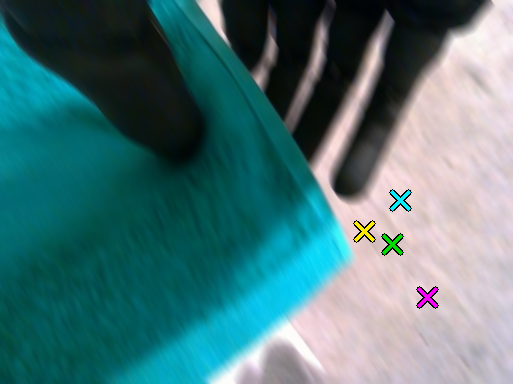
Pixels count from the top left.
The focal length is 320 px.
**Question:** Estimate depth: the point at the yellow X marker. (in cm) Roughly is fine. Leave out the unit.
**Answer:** 56

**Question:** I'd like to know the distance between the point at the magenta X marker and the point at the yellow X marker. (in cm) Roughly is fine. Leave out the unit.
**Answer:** 16

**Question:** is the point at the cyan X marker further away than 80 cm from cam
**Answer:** no

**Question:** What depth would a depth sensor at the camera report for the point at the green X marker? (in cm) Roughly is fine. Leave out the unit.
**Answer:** 54

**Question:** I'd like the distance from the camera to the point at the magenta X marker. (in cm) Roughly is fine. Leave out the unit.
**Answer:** 54

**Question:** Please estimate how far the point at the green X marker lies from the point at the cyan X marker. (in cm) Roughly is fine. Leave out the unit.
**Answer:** 8

